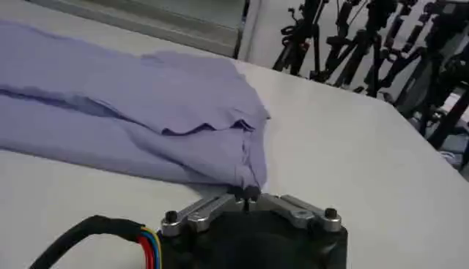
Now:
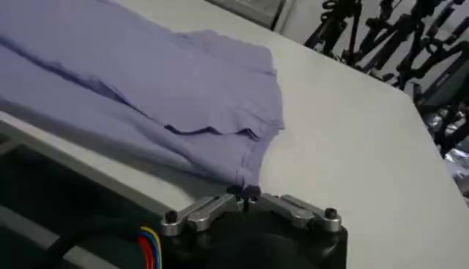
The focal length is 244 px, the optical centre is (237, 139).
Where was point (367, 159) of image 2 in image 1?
[371, 184]
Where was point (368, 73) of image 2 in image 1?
[339, 87]
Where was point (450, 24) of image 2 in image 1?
[402, 34]
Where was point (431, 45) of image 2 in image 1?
[390, 55]
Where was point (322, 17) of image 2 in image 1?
[284, 42]
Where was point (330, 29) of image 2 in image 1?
[294, 53]
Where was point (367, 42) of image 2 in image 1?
[331, 59]
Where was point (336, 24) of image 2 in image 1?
[298, 47]
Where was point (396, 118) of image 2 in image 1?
[384, 128]
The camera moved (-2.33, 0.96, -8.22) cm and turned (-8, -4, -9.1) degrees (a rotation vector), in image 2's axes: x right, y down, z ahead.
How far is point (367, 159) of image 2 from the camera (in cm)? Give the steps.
In image 1: (371, 184)
Lens distortion: small
Without the rotation = (371, 184) rotated by (8, 4, 9.1) degrees = (384, 173)
Disparity in x = 384 - 367 = 17 px
Pixels from centre = 384 - 237 = 147 px
Depth = (focal length · move right - pixels from centre · move ahead) / disparity = (244 · (-2.33) - 147 · (-8.22)) / 17 = (-568.52 - (-1208.34)) / 17 = 639.82 / 17 = 37.6 cm
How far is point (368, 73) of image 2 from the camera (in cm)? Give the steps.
In image 1: (339, 87)
Lens distortion: small
Without the rotation = (339, 87) rotated by (8, 4, 9.1) degrees = (374, 67)
Disparity in x = 374 - 368 = 6 px, too small to triangulate
Depth by eye ≈ 111.8 cm
